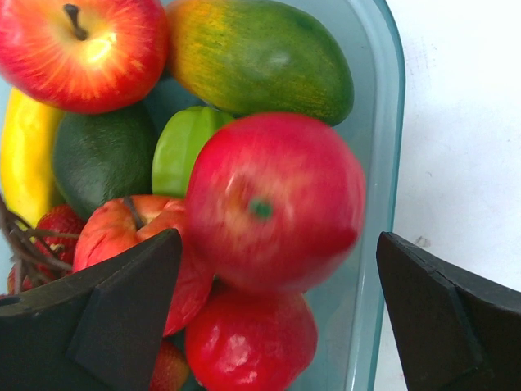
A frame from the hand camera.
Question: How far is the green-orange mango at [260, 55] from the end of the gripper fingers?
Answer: 8.7 cm.

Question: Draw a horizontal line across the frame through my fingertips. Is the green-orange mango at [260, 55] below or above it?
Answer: Above.

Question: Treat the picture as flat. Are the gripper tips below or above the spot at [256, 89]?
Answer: Below.

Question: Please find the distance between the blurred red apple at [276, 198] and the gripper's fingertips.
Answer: 2.8 cm.

